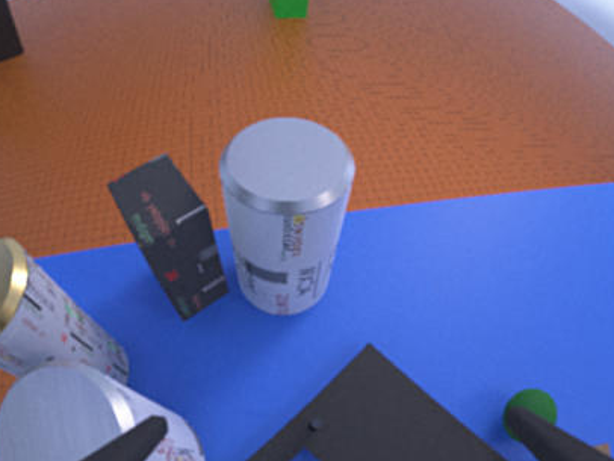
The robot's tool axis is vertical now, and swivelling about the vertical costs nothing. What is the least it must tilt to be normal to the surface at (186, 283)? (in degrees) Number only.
90
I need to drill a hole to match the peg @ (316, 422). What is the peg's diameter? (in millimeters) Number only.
6
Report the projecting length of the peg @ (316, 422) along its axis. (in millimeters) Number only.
27
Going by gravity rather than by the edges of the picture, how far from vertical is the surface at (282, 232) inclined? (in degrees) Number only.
0
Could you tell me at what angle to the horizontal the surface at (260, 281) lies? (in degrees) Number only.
90
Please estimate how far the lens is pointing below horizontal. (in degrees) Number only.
55
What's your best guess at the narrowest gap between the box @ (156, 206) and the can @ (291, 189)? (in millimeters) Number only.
9
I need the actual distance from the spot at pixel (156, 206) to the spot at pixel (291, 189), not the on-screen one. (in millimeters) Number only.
73
